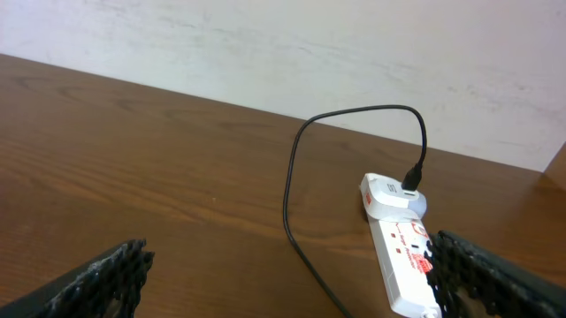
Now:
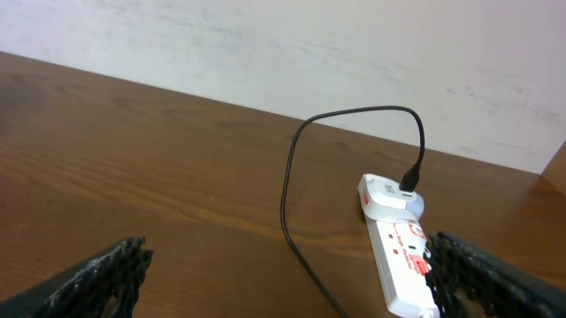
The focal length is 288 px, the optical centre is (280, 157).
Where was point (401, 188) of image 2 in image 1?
[403, 187]
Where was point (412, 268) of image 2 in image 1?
[415, 268]
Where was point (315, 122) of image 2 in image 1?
[316, 122]
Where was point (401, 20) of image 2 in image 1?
[402, 19]
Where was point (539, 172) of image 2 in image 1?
[542, 170]
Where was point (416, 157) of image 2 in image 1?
[418, 156]
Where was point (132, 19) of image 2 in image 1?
[132, 21]
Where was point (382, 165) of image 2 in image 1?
[384, 164]
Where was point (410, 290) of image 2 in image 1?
[413, 289]
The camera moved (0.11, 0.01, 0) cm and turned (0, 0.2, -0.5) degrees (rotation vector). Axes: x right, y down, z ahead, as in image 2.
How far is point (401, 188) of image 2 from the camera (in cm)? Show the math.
Match in image 1: (403, 187)
Lens distortion: small
Without the rotation = (403, 187) rotated by (0, -0.2, 0.5) degrees = (402, 188)
Disparity in x = 402 - 401 = 1 px, too small to triangulate
Depth by eye ≈ 35.5 cm
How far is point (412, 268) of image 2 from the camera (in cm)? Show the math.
Match in image 1: (415, 268)
Lens distortion: small
Without the rotation = (415, 268) rotated by (0, -0.2, 0.5) degrees = (413, 269)
Disparity in x = 413 - 412 = 1 px, too small to triangulate
Depth by eye ≈ 29.1 cm
